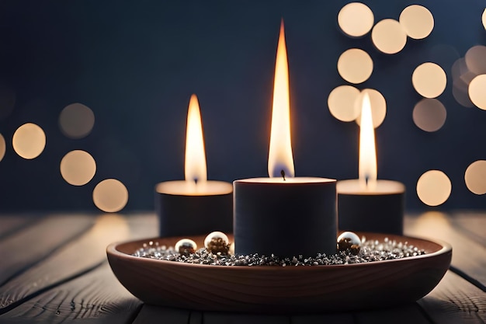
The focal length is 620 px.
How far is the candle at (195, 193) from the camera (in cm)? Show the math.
Edge pixels: (192, 94), (201, 235)
Real size ≈ 18.5 cm
Size in the image = √((201 - 192)² + (235 - 94)²) = 141 px
Depth = focal length × real size / size in the image = 620 × 18.5 / 141 = 81.3 cm
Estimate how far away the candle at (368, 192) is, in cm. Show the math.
Edge pixels: (366, 92), (360, 231)
Real size ≈ 19.4 cm
Size in the image = √((366 - 360)² + (231 - 92)²) = 139 px
Depth = focal length × real size / size in the image = 620 × 19.4 / 139 = 86.5 cm
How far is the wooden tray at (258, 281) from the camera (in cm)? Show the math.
Edge pixels: (114, 274), (449, 268)
Real size ≈ 27.9 cm
Size in the image = √((449 - 114)² + (274 - 268)²) = 335 px
Depth = focal length × real size / size in the image = 620 × 27.9 / 335 = 51.6 cm
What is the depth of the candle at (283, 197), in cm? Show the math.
Edge pixels: (283, 22), (283, 257)
Real size ≈ 21.7 cm
Size in the image = 257 - 22 = 235 px
Depth = focal length × real size / size in the image = 620 × 21.7 / 235 = 57.3 cm
